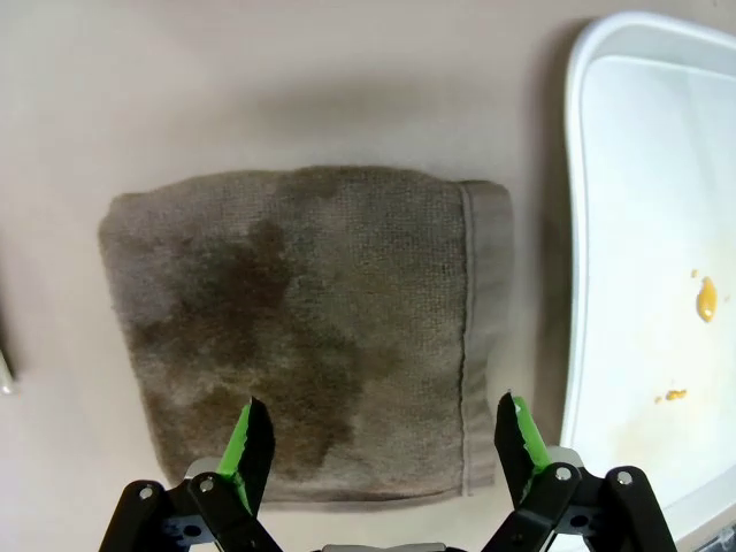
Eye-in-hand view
Seen from the camera, the spot at [628, 238] lies at a depth of 155 millimetres.
The distance from the camera to the spot at [626, 100] comes out to 136 millimetres.
The spot at [21, 470] and the spot at [273, 53] are 358 millimetres apart.
Comparing the spot at [21, 470] and the spot at [458, 454], the smaller distance from the camera belongs to the spot at [458, 454].
The z-distance from the camera to the spot at [575, 252] is 155 millimetres.
The spot at [374, 343] has a depth from the camera of 168 millimetres.
